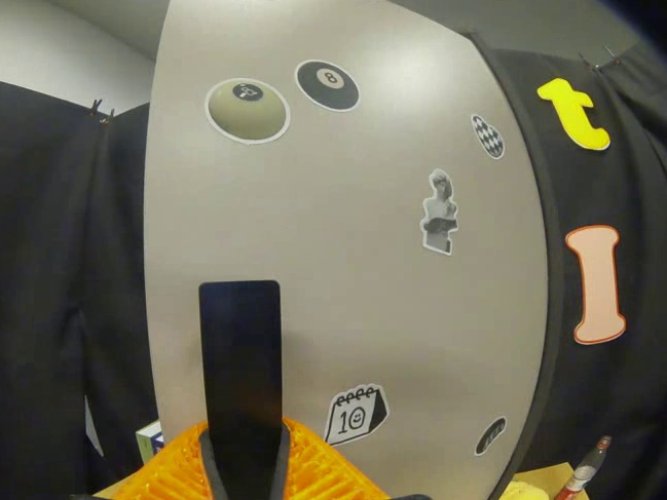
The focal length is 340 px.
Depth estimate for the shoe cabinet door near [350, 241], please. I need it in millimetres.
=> Approximately 179 millimetres.
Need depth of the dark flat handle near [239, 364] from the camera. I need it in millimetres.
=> Approximately 112 millimetres.
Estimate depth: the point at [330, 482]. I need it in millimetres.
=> Approximately 83 millimetres.
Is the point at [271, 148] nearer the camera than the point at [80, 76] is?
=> Yes.
